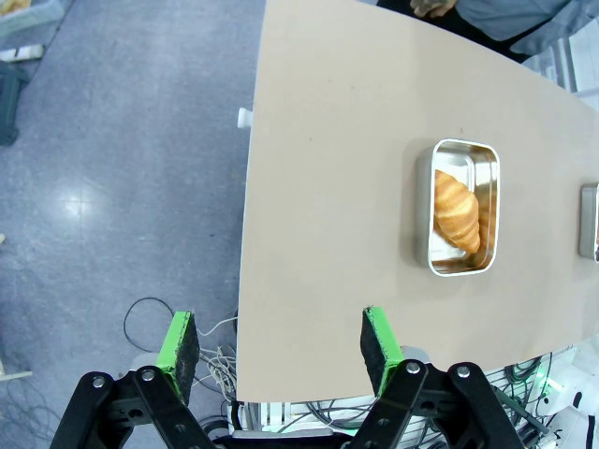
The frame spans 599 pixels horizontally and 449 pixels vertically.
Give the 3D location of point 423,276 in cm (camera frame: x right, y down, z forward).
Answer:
(19.7, 6.7, 48.3)

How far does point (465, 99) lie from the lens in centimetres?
46.5

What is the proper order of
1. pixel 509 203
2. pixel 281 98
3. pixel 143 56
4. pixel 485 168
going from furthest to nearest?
1. pixel 143 56
2. pixel 509 203
3. pixel 485 168
4. pixel 281 98

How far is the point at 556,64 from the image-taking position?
1.605m

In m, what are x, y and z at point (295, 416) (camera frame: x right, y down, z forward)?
(0.005, 0.366, 0.604)

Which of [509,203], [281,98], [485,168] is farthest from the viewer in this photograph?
[509,203]

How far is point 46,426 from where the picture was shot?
1253mm

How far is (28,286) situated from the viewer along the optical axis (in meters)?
1.179

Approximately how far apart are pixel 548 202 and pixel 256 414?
2.354ft

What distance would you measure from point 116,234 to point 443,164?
122.0 centimetres

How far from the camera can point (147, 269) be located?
4.217ft

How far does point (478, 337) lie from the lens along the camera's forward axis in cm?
52.4

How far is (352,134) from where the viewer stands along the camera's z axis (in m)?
0.436

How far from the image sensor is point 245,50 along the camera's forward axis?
1263 mm

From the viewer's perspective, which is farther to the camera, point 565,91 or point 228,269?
point 228,269

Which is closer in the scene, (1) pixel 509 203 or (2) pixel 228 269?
(1) pixel 509 203

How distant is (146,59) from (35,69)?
560 millimetres

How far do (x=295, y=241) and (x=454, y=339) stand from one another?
32.7cm

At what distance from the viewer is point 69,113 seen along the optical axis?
3.753ft

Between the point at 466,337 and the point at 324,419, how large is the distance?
322 mm

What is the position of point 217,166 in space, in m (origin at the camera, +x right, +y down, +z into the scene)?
(-0.295, -0.255, 1.297)

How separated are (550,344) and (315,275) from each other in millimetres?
608

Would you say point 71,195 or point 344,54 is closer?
point 344,54
